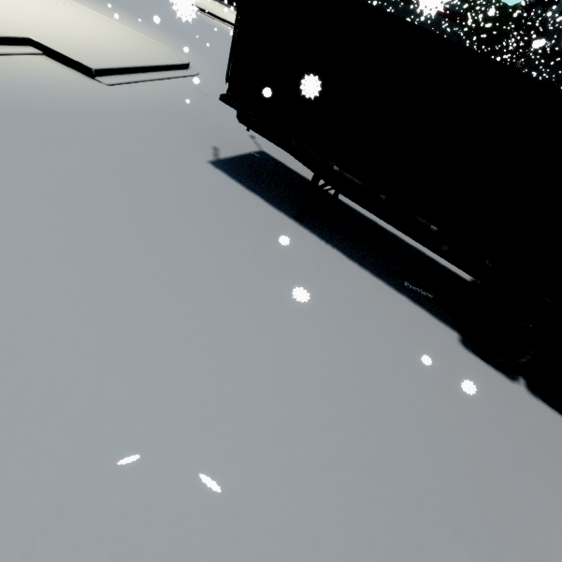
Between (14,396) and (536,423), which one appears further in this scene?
(536,423)

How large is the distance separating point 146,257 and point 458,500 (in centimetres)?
502

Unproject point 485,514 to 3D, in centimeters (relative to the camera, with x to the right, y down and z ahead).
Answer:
(233, 265, 337)

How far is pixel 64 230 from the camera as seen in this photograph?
4.30m

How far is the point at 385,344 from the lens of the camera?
4725 mm

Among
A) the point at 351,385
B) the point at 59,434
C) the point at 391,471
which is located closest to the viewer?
the point at 59,434

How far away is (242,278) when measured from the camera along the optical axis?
4.75 m

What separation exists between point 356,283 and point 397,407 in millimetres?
2292

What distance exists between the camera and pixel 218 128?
865cm

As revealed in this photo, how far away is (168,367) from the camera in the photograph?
11.2 feet

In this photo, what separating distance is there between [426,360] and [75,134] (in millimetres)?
7733

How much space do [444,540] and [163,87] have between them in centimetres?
1222

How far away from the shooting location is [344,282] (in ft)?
18.0

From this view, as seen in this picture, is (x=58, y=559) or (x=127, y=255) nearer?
(x=58, y=559)

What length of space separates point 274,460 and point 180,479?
0.91m

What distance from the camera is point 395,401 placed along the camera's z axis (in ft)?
13.3

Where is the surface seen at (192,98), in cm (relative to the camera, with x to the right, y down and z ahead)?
(-285, -591, 968)

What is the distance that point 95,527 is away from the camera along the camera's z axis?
239cm

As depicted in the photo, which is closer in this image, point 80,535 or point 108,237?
point 80,535

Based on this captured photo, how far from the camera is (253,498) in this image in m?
2.82

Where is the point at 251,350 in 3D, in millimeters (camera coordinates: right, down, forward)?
(-379, 891, 3897)

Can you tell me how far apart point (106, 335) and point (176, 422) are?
4.26 feet

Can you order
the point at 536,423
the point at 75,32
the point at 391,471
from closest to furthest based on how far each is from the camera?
the point at 391,471 → the point at 536,423 → the point at 75,32
